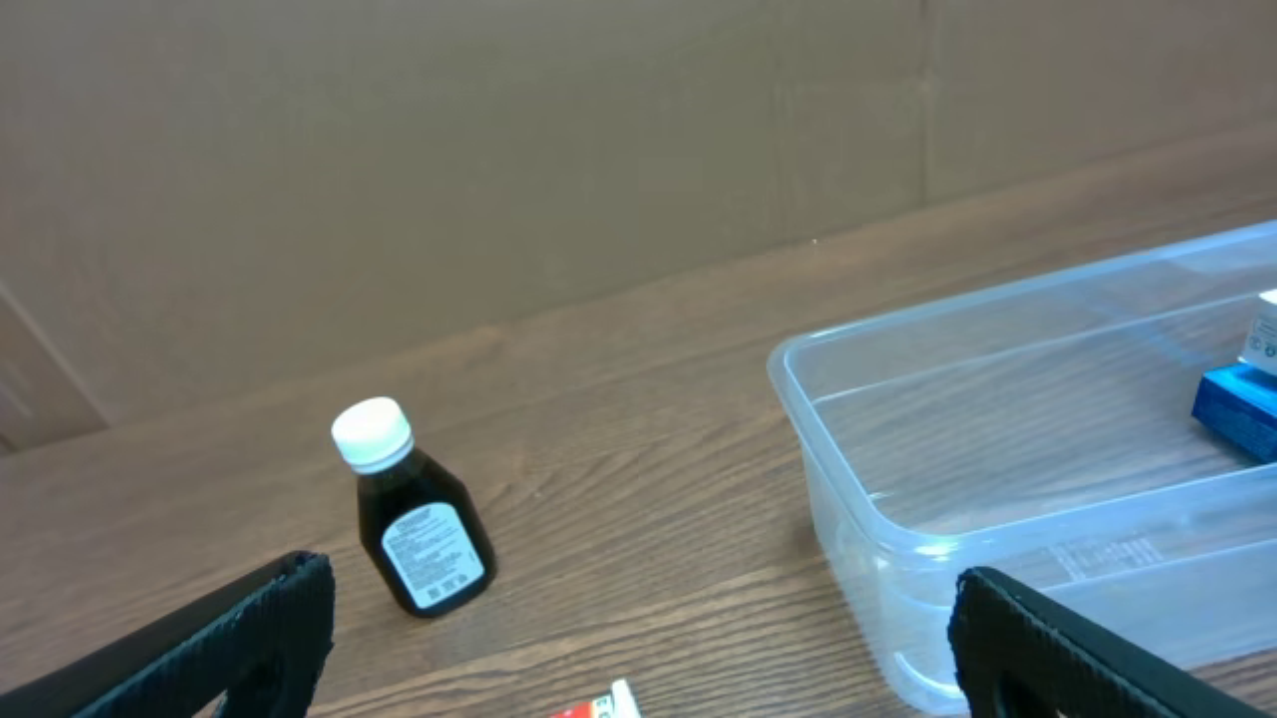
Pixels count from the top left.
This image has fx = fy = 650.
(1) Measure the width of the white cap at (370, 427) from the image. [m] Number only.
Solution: 0.029
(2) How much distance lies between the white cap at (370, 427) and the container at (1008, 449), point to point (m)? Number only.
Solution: 0.311
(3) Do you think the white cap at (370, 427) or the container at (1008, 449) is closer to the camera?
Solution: white cap
